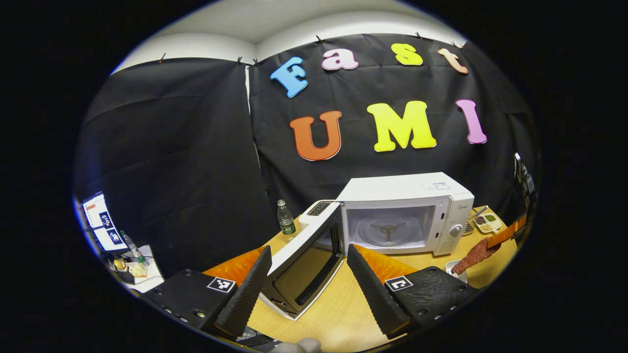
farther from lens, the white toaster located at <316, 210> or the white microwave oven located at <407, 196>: white toaster
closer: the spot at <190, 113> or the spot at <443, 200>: spot at <443, 200>
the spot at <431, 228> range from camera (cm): 33.7
